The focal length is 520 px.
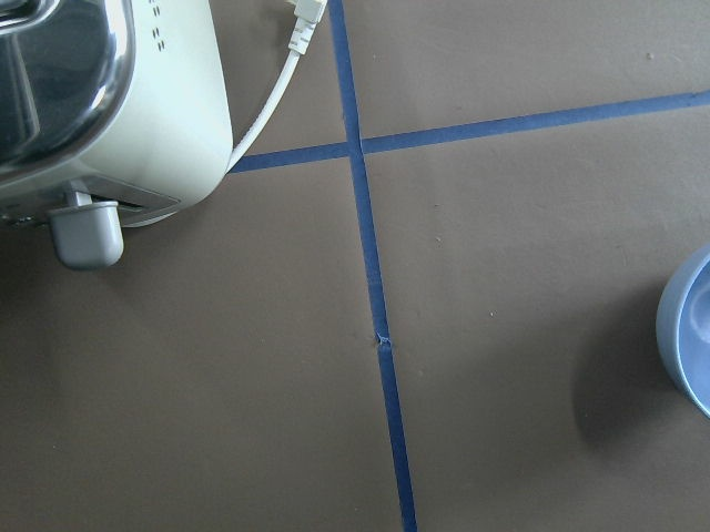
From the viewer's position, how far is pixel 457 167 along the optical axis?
0.354m

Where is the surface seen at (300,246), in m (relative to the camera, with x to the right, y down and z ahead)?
(-0.038, -0.015, 0.356)

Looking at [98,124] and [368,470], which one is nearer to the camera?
[98,124]

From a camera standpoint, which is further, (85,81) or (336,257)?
(336,257)

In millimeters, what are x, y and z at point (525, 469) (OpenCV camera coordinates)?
(120, 142, 366)

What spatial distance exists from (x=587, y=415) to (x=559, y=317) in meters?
0.073

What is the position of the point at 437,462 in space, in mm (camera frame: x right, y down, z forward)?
(58, 137, 365)

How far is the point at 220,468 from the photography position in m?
0.364

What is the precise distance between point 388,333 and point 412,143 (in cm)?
13.2

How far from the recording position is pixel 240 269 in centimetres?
35.6

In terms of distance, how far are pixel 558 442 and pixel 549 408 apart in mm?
26

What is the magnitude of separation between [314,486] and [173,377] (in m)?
0.125

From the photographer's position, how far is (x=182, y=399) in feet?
1.183

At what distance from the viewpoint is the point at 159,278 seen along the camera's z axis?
35.6cm

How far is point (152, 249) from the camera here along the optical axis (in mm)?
355

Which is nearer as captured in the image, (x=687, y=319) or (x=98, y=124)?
(x=98, y=124)

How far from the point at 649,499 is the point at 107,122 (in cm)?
41.3

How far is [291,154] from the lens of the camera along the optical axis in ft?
1.155

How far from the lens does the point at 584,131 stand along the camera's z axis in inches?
13.89

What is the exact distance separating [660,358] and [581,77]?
20.3 cm

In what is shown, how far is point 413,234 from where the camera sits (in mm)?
356
